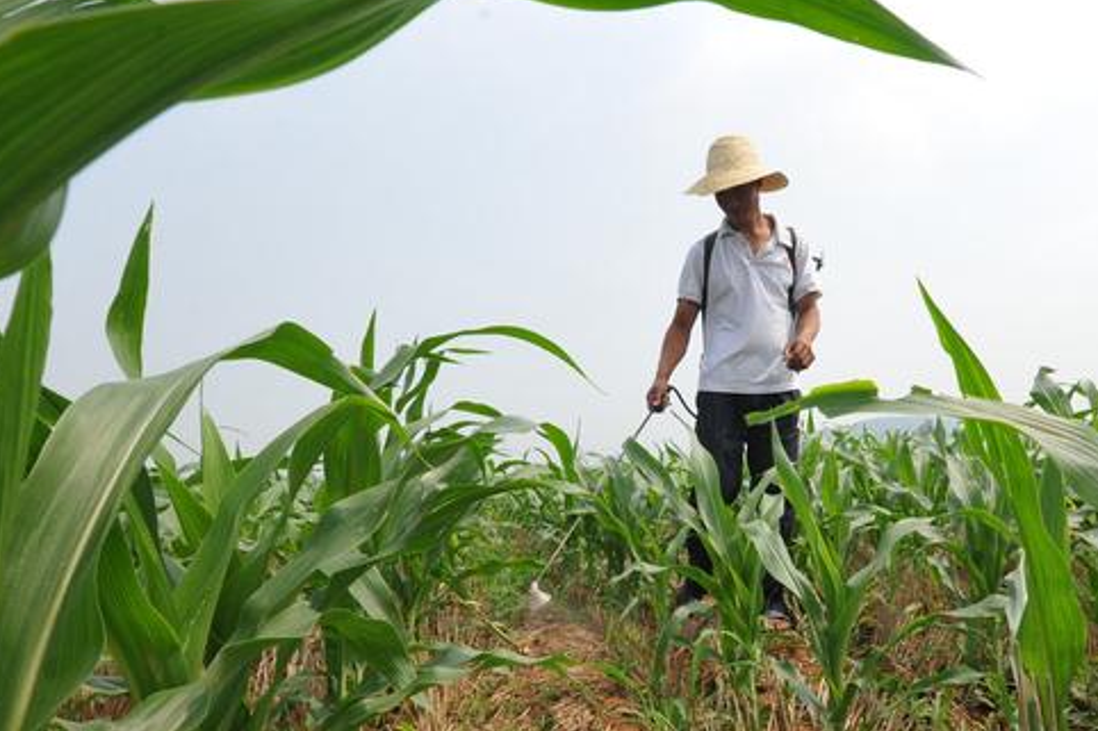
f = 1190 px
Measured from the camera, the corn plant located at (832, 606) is 2.55m away.
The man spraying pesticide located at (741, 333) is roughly 0.51m across.
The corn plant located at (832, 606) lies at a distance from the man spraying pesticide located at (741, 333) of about 1.76m.
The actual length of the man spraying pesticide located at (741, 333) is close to 1.69m.
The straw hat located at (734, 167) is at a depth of 4.18m.
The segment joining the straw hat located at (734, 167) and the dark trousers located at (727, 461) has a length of 1.03m.
